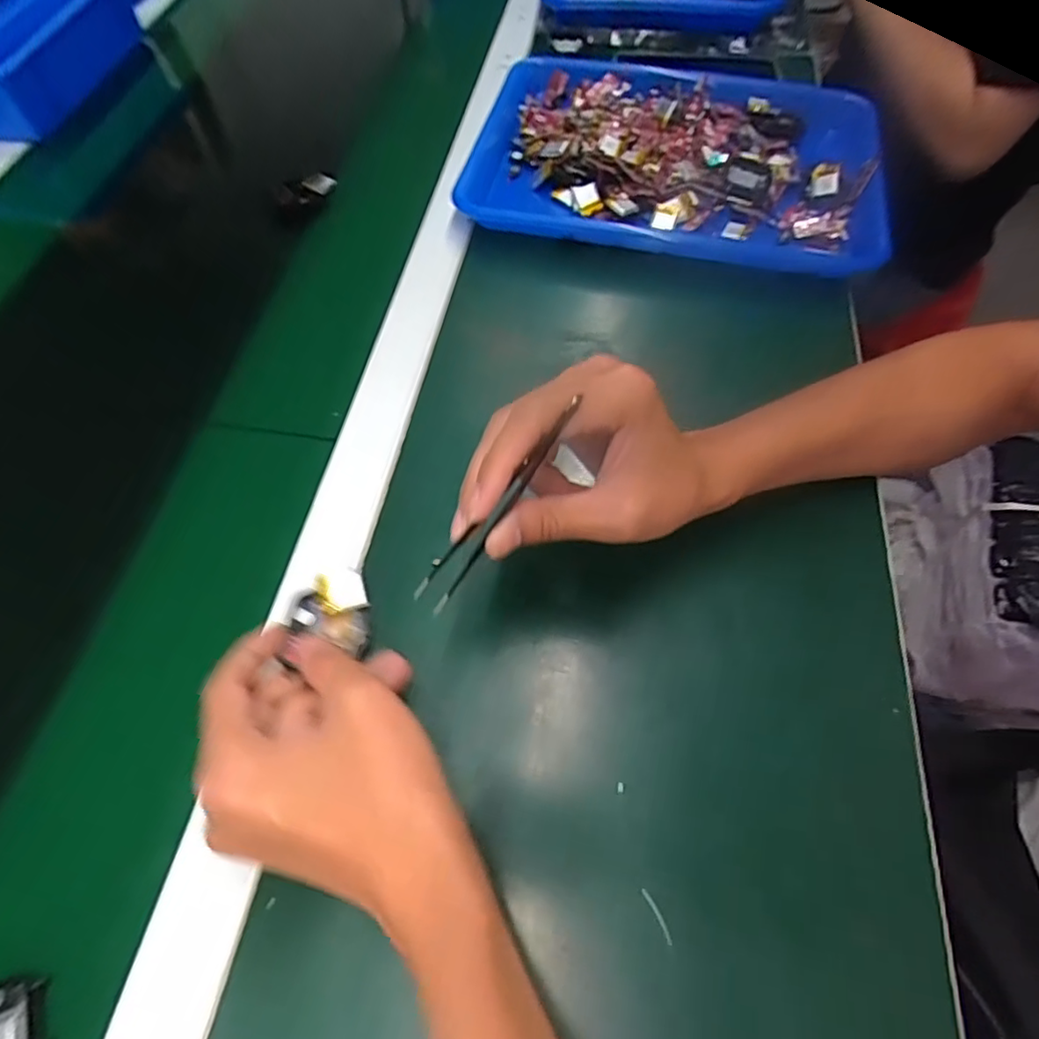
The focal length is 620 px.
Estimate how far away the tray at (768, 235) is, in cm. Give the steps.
Edges: (464, 165), (889, 224)
Physical size ~ 37.3 cm
Size in the image = sqrt((889 - 464)**2 + (224 - 165)**2) = 429 px
Distance = focal length * physical size / size in the image = 620 * 37.3 / 429 = 53.9 cm
